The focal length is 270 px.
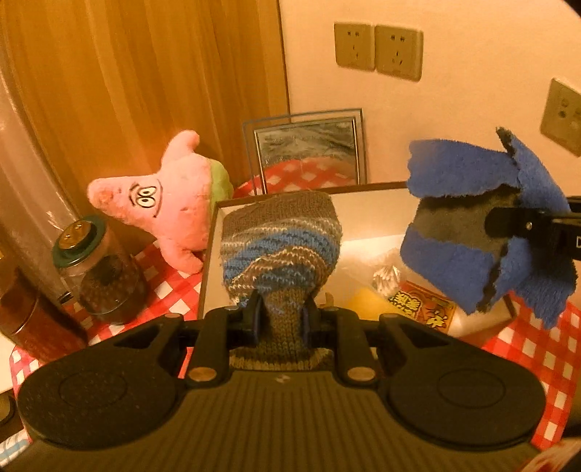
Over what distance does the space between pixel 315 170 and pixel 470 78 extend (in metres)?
0.387

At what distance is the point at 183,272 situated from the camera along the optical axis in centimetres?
43.7

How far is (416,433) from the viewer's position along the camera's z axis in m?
0.038

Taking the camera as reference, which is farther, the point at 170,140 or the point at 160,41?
the point at 170,140

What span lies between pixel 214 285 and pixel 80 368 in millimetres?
263

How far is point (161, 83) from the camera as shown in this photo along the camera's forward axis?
1.189 ft

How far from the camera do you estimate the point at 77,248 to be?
283 mm

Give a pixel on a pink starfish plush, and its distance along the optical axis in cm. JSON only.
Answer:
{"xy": [167, 203], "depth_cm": 37.4}

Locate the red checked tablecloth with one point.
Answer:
[545,356]

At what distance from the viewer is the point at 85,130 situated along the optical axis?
12.10 inches

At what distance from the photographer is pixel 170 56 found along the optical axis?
346mm

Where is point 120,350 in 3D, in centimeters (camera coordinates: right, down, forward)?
(-4.8, 3.5, 6.4)

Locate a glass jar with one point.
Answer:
(97, 268)

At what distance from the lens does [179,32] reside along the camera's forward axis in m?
0.331

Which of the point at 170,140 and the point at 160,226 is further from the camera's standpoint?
the point at 170,140

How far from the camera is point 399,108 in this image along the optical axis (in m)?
0.407

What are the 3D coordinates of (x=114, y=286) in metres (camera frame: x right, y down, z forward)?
(-0.240, 0.080, 0.332)

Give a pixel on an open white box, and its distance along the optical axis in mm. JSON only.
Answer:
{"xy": [367, 214], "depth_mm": 406}

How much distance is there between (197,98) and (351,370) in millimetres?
484

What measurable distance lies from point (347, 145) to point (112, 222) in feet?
1.443

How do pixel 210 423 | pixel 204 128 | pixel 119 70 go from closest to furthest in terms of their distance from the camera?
pixel 210 423 < pixel 119 70 < pixel 204 128
